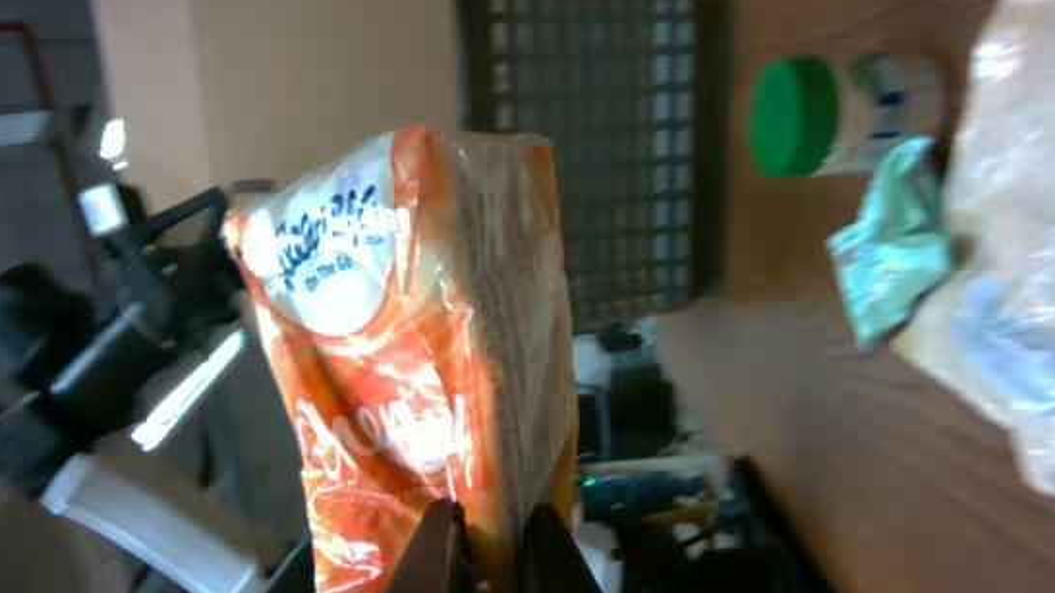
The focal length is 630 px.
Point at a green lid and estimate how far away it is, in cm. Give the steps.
Location: (795, 118)
Edge pixels: (795, 56), (795, 174)
Apparent size = 174 - 56 = 118 px
Actual size ≈ 6.2 cm
Distance from the camera = focal length * actual size / apparent size = 630 * 6.2 / 118 = 33.1 cm
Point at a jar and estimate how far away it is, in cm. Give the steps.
Location: (841, 109)
Edge pixels: (845, 61), (848, 173)
Apparent size = sqrt((848 - 845)^2 + (173 - 61)^2) = 112 px
Actual size ≈ 5.8 cm
Distance from the camera = focal length * actual size / apparent size = 630 * 5.8 / 112 = 32.6 cm
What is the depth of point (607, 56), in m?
0.612
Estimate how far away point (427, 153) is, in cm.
8.3
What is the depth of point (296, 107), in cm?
123.4
